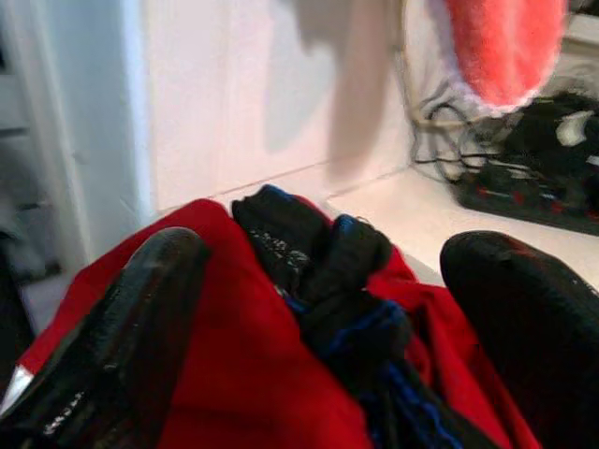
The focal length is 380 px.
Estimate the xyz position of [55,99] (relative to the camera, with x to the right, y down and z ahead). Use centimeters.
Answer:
(-21.5, -10.5, 33.4)

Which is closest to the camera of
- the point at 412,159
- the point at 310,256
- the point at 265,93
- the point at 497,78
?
the point at 310,256

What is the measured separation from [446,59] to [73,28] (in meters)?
0.256

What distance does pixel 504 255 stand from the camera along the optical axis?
0.261 ft

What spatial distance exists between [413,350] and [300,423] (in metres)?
0.066

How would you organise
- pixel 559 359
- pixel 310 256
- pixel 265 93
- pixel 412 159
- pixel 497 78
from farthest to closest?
pixel 412 159
pixel 265 93
pixel 497 78
pixel 310 256
pixel 559 359

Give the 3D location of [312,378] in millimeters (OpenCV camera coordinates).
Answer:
(5, 58, 136)

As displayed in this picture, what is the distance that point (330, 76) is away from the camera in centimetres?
36.1

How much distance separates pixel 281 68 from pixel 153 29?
0.113m

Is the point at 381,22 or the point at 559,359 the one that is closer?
the point at 559,359

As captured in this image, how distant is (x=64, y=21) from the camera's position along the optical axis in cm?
27.7

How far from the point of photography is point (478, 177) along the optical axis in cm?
56.6

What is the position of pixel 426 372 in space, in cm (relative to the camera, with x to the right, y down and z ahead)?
(5.5, 6.6, 16.0)

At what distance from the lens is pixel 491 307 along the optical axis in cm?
8.1

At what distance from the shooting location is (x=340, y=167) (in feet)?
1.517

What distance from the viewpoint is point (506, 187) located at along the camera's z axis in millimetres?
550

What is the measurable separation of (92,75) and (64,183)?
0.522ft

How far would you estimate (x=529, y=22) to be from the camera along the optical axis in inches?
8.37

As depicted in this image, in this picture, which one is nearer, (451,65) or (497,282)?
(497,282)

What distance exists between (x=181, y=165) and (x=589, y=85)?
0.750 meters

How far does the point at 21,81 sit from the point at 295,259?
33.2cm

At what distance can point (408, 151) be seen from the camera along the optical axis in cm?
58.1

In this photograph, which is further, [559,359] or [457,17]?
[457,17]
